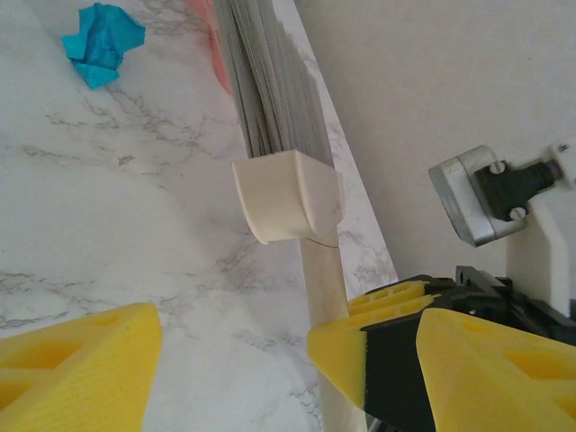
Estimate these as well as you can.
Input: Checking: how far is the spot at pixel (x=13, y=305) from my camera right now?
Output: The distance from the camera to the spot at pixel (x=13, y=305) is 17.9 centimetres.
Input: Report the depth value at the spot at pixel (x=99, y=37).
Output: In this image, the depth of the spot at pixel (x=99, y=37) is roughly 24.1 centimetres.
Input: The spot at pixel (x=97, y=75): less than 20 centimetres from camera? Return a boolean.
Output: false
